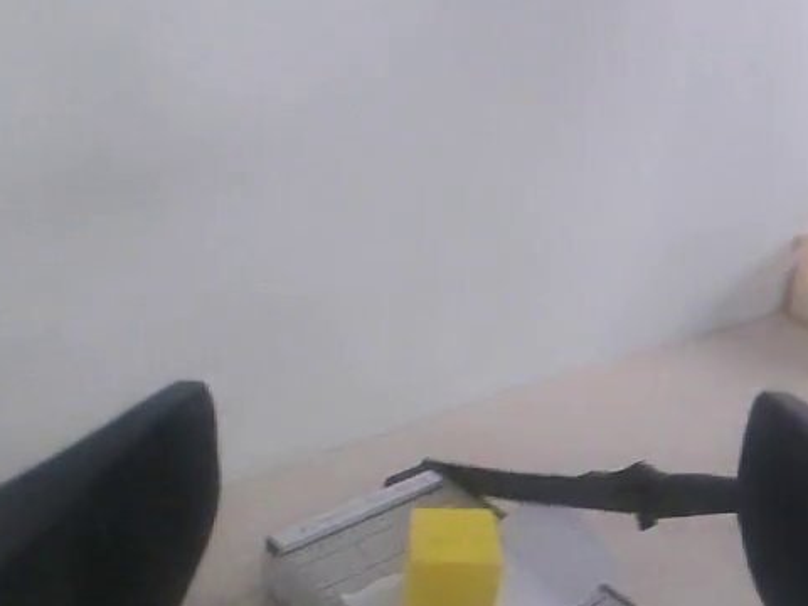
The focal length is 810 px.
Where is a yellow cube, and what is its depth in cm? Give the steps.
Position in the image: (453, 544)
Opposite edges: (405, 572), (501, 575)
Size in the image = √((501 - 405)² + (575 - 572)²) = 96 px
True size ≈ 6.4 cm
Depth = focal length × true size / size in the image = 810 × 6.4 / 96 = 54.0 cm
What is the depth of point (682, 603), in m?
0.67
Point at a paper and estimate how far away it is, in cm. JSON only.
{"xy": [554, 561], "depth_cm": 63.7}
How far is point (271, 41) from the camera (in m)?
0.65
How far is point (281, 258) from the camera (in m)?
0.72
